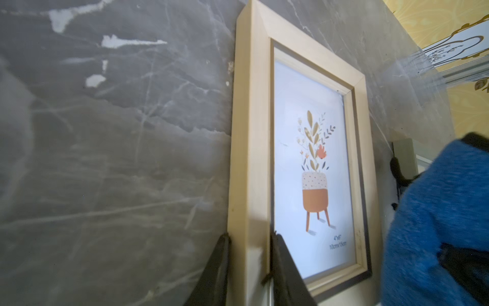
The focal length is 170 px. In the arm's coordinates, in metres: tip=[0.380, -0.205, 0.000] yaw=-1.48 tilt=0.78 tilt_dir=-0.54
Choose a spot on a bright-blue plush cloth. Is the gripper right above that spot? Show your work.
Bright-blue plush cloth: at (442, 213)
Spot straight below the gripper: (244, 245)
Offset right in the image ≈ 0.132 m
Offset up in the image ≈ 0.011 m
Image right, in the arm's axes = (cos(yaw), sin(yaw)) = (cos(-1.48), sin(-1.48)) = (0.091, -0.996)
Image up, in the arm's axes = (-sin(yaw), cos(yaw)) = (0.996, 0.091)
Move = offset right * image right + offset up * image up = 0.132 * (0.091, -0.996) + 0.011 * (0.996, 0.091) = (0.023, -0.130) m
Target = tip + move = (0.380, -0.205) + (0.023, -0.130) = (0.403, -0.335) m
Distance to move = sqrt(0.023^2 + (-0.130)^2) = 0.132 m
Lined up (within 0.02 m)? 0.132 >= 0.02, so no
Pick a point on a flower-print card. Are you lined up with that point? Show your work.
Flower-print card: at (313, 214)
Spot straight below the gripper: (244, 245)
Offset right in the image ≈ 0.060 m
Offset up in the image ≈ 0.010 m
Image right, in the arm's axes = (cos(yaw), sin(yaw)) = (cos(-1.48), sin(-1.48)) = (0.091, -0.996)
Image up, in the arm's axes = (-sin(yaw), cos(yaw)) = (0.996, 0.091)
Move = offset right * image right + offset up * image up = 0.060 * (0.091, -0.996) + 0.010 * (0.996, 0.091) = (0.015, -0.059) m
Target = tip + move = (0.380, -0.205) + (0.015, -0.059) = (0.395, -0.264) m
Distance to move = sqrt(0.015^2 + (-0.059)^2) = 0.061 m
Lined up (within 0.02 m)? 0.061 >= 0.02, so no
